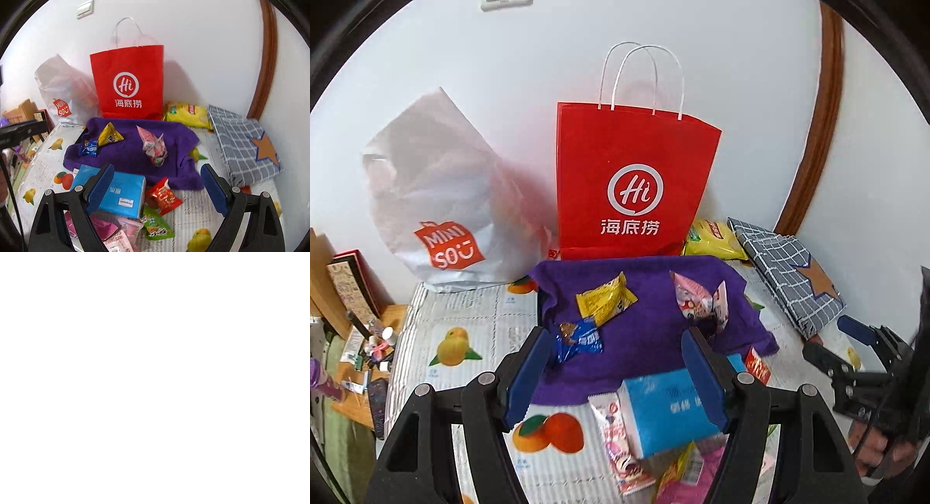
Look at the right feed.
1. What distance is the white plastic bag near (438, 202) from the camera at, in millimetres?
Roughly 210 millimetres from the viewpoint.
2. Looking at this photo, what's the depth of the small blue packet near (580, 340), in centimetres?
I'd say 28.8 centimetres.
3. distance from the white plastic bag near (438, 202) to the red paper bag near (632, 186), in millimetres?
About 259 millimetres, straight-line.
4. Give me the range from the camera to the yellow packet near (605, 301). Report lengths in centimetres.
About 31.9 centimetres.
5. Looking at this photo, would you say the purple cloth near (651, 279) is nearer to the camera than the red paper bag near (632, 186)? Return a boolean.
False
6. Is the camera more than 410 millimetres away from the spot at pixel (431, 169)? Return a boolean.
False
